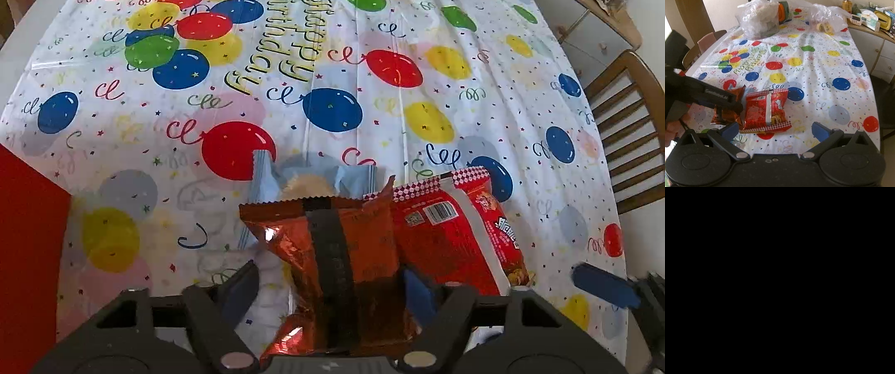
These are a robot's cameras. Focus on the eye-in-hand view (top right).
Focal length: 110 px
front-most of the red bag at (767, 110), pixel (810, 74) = the red bag at (767, 110)
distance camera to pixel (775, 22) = 42.8 cm
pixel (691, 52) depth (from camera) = 56.3 cm
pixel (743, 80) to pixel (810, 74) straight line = 17.9 cm
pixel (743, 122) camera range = 19.6 cm
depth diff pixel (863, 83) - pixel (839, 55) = -7.6 cm
